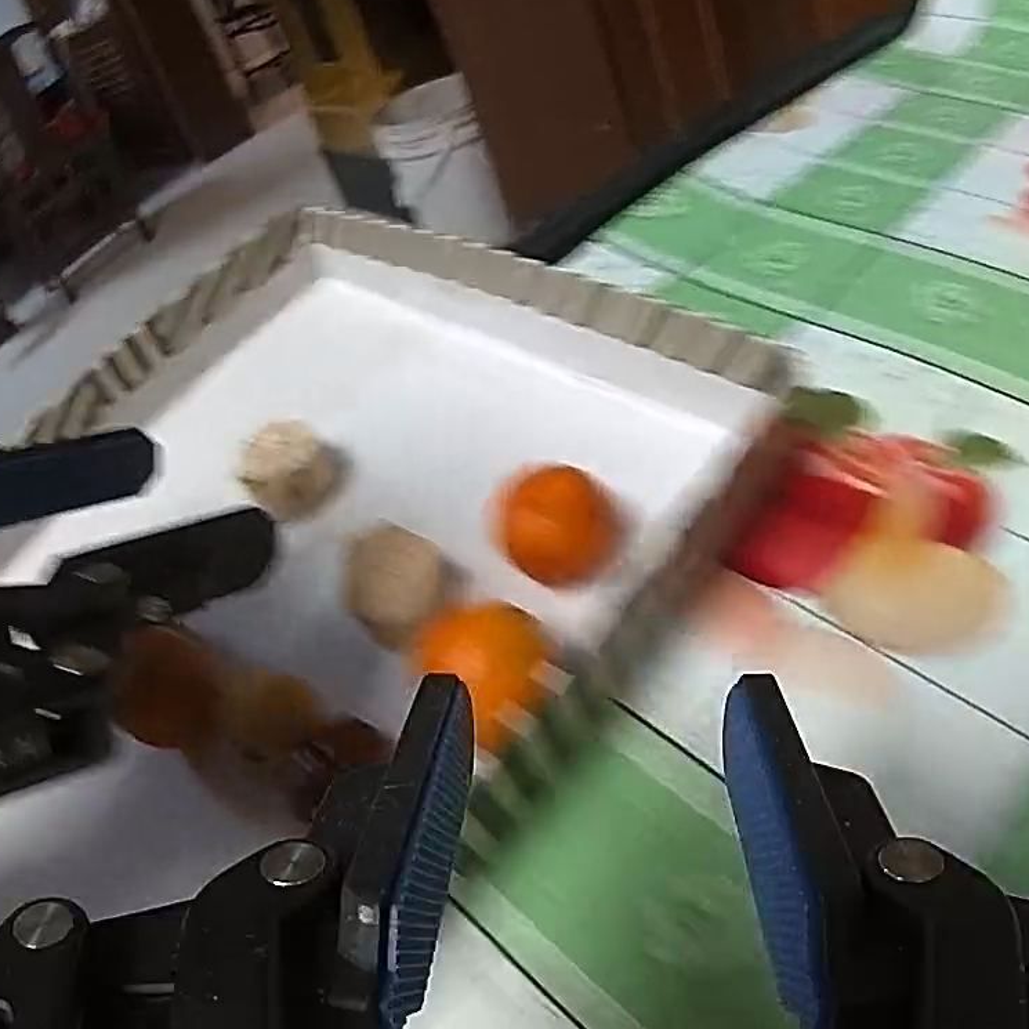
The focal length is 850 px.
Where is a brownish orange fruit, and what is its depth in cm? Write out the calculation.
Position in the image: (558, 529)
Edge pixels: (496, 526), (619, 526)
Size in the image = 619 − 496 = 123 px
Actual size ≈ 3.1 cm
Distance = focal length × actual size / size in the image = 850 × 3.1 / 123 = 21.4 cm
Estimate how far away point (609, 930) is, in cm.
16.1
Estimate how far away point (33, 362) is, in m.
2.360
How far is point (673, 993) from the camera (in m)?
0.148
